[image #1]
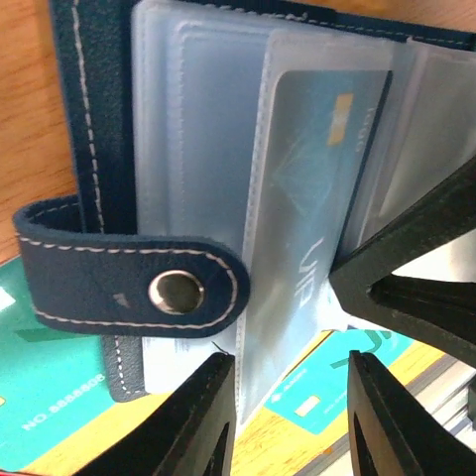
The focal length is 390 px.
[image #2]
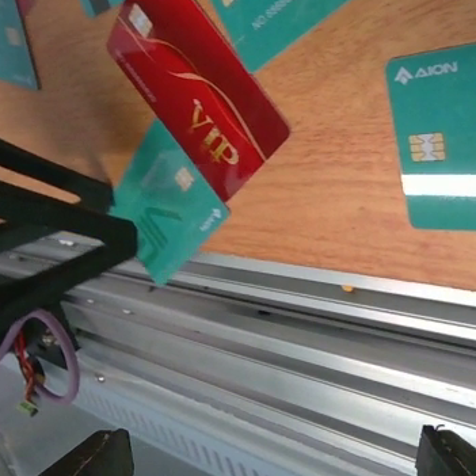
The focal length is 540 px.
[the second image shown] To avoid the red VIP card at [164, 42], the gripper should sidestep right.
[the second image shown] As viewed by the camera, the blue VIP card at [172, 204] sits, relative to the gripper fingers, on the left.
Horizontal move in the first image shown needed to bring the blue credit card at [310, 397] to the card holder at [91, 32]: left.
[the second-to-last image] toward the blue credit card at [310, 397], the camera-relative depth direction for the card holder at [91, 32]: farther
